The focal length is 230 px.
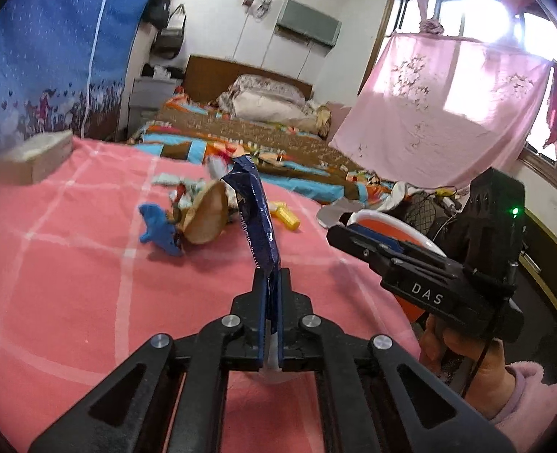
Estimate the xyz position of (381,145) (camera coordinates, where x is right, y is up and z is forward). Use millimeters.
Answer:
(727, 556, 1409)

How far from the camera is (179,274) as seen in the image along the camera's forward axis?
0.15 m

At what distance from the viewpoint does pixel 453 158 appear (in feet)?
3.04

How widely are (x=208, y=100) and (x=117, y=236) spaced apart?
2.31 meters

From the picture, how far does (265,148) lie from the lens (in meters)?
1.07

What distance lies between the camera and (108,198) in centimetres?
18.7

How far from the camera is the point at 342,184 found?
0.77 metres

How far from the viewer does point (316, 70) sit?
7.295 ft

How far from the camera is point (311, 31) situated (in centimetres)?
184.3

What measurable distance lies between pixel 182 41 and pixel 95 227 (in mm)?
2517

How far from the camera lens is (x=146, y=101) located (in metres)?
1.54

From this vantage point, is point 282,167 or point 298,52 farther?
point 298,52

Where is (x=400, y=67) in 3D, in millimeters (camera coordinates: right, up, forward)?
(932, 1182, 1219)

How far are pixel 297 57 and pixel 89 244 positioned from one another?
9.115 feet

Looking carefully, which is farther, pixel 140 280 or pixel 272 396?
pixel 140 280

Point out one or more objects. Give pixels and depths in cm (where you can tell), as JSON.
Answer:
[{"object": "pink checked cloth", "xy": [71, 280]}, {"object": "dark blue snack wrapper", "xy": [254, 213], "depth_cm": 12.5}, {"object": "blue scrap", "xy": [160, 230], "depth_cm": 14.2}]

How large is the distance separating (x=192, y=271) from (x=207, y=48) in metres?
2.60

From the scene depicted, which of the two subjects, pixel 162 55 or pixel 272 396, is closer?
pixel 272 396
